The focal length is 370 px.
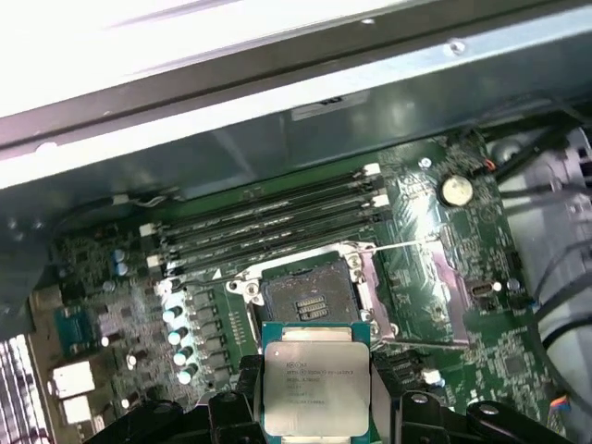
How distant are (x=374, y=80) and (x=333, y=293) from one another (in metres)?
0.167

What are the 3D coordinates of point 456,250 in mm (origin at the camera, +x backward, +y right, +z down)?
(-246, 109, 16)

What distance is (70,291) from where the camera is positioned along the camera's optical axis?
0.232 meters

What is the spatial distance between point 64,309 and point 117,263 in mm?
46

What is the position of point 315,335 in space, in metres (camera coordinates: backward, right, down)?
(-0.152, 0.009, 0.045)

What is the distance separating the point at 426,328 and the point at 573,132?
169 millimetres

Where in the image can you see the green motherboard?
(421,232)

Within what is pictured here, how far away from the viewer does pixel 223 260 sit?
0.805ft

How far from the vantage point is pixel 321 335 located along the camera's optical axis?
0.498 feet

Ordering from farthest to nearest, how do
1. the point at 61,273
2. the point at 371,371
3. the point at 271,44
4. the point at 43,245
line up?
the point at 61,273 > the point at 43,245 > the point at 371,371 > the point at 271,44

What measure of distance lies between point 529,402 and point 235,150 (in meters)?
0.251

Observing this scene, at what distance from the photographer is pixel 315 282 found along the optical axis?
24.3 cm

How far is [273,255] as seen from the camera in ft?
0.804

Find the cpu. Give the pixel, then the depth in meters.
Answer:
(314,387), 0.146 meters

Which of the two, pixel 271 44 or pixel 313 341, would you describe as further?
pixel 313 341

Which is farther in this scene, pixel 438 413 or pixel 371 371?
pixel 371 371

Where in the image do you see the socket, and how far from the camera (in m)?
[310, 298], 0.243 m

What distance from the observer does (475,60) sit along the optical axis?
0.099 meters

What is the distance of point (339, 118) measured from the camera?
16.0 cm

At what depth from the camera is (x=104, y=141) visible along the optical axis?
9.8 centimetres
